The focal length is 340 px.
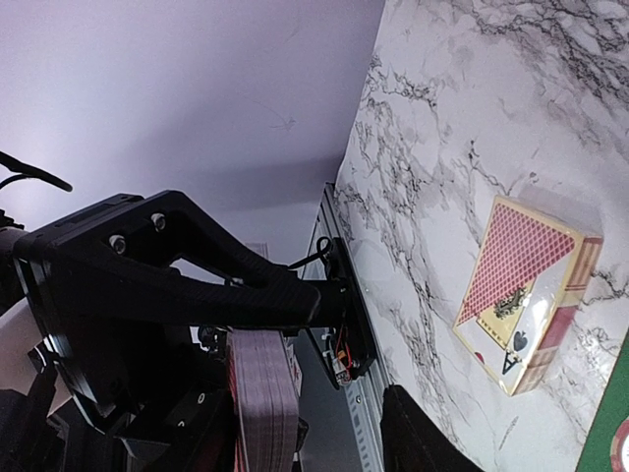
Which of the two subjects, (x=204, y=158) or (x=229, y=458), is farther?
(x=204, y=158)

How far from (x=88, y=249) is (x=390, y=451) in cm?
10.6

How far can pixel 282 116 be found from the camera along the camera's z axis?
489 mm

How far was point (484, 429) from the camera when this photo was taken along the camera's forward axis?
175 mm

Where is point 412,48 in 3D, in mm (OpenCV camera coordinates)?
(105, -184, 293)

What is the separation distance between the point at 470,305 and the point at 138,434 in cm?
18.7

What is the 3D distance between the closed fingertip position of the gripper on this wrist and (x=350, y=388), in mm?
353

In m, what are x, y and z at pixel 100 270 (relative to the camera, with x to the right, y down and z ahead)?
(-0.056, 0.010, 0.081)

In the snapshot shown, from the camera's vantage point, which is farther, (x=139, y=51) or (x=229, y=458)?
(x=139, y=51)

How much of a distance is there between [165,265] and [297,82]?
405 mm

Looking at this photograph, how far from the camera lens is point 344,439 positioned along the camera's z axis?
40.7 cm

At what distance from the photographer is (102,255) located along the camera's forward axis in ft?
0.280

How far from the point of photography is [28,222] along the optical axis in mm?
565

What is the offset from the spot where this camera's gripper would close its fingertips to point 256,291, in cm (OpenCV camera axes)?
(-1.5, -3.6, 0.0)

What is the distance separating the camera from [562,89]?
133 mm

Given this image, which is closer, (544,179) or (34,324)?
(34,324)

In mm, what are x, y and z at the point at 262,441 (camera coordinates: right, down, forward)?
(-10, 49, 69)

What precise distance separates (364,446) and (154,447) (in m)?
0.316

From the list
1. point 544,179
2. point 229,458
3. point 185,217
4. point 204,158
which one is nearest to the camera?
point 229,458

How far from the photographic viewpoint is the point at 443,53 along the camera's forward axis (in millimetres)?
241

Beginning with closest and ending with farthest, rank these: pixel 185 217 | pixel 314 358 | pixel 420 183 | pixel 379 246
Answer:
pixel 185 217 → pixel 420 183 → pixel 379 246 → pixel 314 358

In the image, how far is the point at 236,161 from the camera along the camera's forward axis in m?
0.539

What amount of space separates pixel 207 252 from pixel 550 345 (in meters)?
0.163

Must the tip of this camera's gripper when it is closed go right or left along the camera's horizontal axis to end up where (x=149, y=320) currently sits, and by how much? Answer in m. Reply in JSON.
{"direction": "left", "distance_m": 0.045}

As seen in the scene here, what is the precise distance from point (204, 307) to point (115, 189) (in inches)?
22.38

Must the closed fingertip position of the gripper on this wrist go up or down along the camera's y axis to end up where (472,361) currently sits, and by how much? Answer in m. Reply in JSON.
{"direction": "down", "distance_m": 0.035}

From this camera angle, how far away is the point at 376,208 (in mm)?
372
